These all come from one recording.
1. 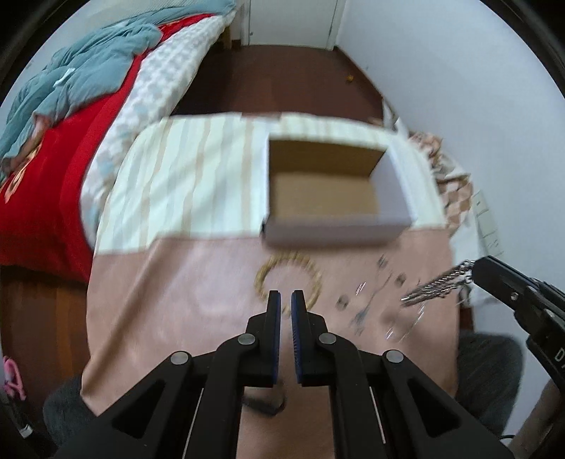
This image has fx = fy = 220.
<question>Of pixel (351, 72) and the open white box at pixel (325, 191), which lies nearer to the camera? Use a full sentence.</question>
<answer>The open white box at pixel (325, 191) is closer to the camera.</answer>
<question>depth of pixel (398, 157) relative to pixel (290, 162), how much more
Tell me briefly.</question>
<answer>Pixel (398, 157) is farther by 5.8 cm.</answer>
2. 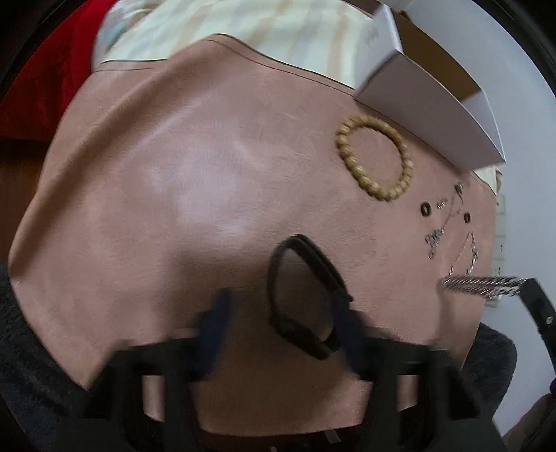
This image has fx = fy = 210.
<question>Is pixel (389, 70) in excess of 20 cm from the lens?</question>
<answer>no</answer>
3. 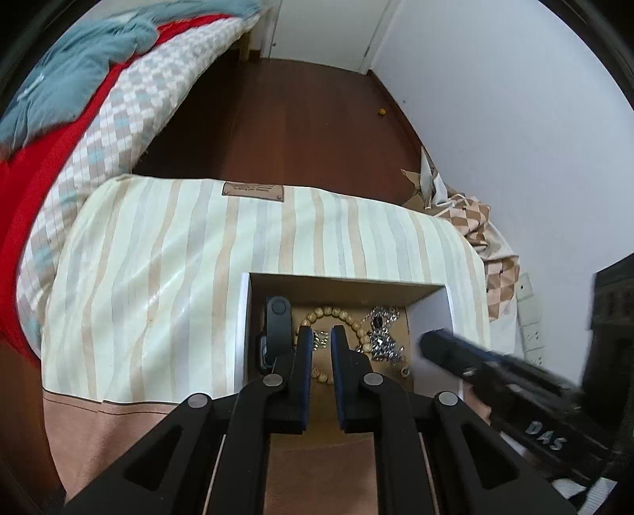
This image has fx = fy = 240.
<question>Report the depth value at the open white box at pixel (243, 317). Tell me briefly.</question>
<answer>About 15.1 cm from the camera.</answer>
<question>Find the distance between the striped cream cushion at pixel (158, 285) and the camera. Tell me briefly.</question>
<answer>Maybe 19.8 cm.</answer>
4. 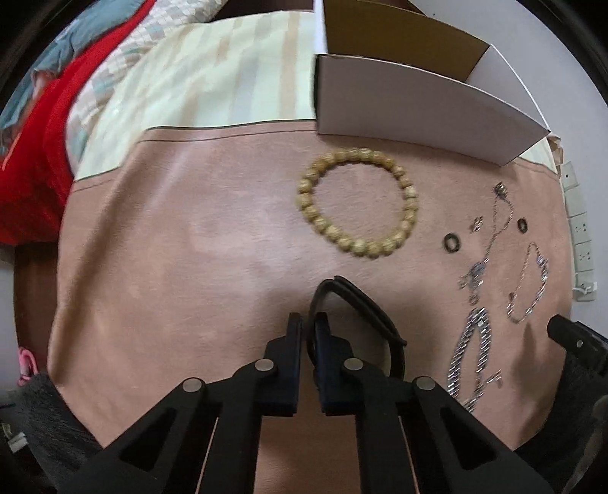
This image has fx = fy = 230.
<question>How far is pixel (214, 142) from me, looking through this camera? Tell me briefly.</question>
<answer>14.7 cm or so.</answer>
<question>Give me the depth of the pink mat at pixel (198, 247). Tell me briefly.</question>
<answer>I'd say 13.7 cm.</answer>
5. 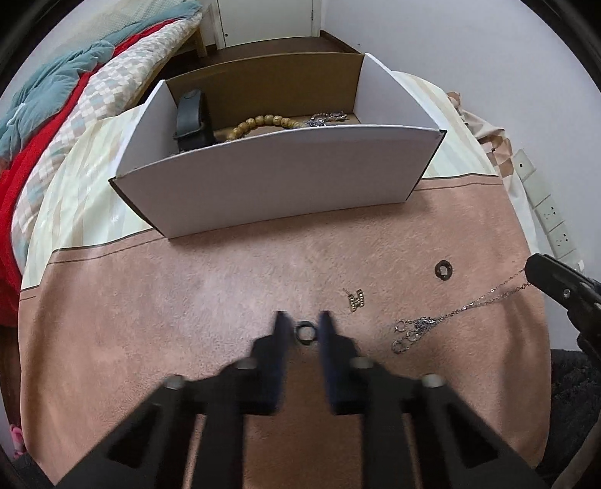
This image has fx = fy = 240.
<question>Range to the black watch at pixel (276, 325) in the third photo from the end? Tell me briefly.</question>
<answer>Estimated at 17.0 cm.</answer>
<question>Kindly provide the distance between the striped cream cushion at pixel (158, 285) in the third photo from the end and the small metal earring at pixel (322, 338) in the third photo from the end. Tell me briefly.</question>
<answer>16.7 cm or so.</answer>
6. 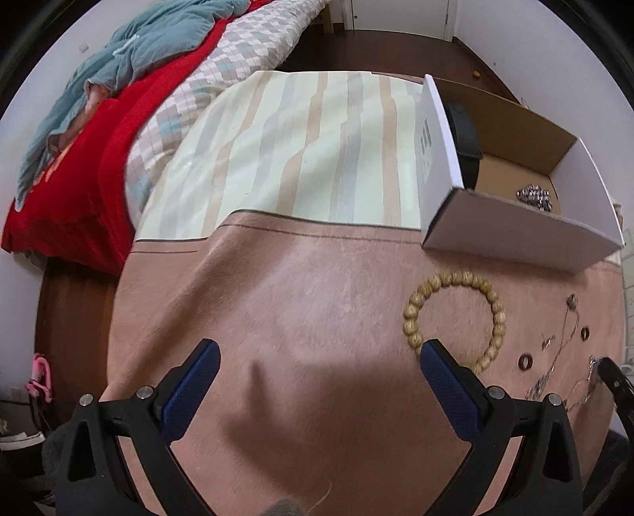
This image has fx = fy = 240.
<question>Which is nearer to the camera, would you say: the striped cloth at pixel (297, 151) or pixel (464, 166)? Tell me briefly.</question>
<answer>Pixel (464, 166) is nearer the lens.</answer>
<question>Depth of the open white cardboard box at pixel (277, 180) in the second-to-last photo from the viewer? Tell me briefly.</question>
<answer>Its depth is about 12.0 cm.</answer>
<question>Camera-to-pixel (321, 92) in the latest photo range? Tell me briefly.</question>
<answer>The depth is 22.3 cm.</answer>
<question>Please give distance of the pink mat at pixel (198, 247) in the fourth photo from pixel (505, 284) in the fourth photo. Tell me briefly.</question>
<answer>The distance is about 22.7 cm.</answer>
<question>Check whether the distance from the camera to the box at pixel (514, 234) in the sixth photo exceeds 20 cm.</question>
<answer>no</answer>
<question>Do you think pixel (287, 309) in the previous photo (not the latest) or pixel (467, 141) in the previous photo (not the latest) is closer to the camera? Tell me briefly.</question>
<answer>Pixel (287, 309) in the previous photo (not the latest) is nearer.</answer>
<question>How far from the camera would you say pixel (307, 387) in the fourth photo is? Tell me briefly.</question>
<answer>Looks like 12.5 cm.</answer>
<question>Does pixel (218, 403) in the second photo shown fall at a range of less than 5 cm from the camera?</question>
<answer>no</answer>
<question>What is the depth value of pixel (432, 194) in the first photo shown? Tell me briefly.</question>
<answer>The depth is 33.4 cm.</answer>
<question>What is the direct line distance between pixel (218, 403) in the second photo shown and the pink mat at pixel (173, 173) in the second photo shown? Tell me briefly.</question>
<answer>Roughly 16.9 cm.</answer>
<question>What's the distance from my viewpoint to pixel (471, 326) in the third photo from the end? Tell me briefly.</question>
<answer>Somewhere near 12.8 cm.</answer>
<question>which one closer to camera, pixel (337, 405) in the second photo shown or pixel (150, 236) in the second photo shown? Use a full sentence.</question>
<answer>The nearer one is pixel (150, 236) in the second photo shown.</answer>
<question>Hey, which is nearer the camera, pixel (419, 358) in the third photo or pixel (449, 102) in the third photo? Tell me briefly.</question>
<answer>Pixel (419, 358) in the third photo sits closer.</answer>
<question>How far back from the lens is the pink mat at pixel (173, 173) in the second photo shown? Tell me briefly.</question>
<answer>Its depth is about 11.9 cm.</answer>
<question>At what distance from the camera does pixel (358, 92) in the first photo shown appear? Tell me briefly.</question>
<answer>121.4 cm from the camera.</answer>
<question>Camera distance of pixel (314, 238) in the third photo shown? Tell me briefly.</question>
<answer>26.6 cm or so.</answer>
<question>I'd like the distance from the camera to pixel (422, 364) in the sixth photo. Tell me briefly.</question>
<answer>Roughly 10.7 cm.</answer>
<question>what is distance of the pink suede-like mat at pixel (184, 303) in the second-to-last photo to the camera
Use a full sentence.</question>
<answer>The camera is 13.0 cm from the pink suede-like mat at pixel (184, 303) in the second-to-last photo.</answer>
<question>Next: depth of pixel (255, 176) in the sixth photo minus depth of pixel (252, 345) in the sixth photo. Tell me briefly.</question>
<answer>It's 3.8 cm farther away.</answer>
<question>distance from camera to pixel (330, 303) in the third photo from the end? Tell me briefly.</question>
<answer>Around 13.2 cm.</answer>
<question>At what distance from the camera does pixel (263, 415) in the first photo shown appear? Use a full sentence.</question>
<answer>The camera is 19.1 cm from pixel (263, 415) in the first photo shown.</answer>
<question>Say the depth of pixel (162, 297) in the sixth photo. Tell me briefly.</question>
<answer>Maybe 16.5 cm.</answer>
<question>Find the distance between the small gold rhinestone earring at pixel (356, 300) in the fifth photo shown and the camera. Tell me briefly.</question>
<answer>That's 13.2 cm.</answer>
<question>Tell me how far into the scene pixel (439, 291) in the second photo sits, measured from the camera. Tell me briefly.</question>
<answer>Somewhere near 16.8 cm.</answer>
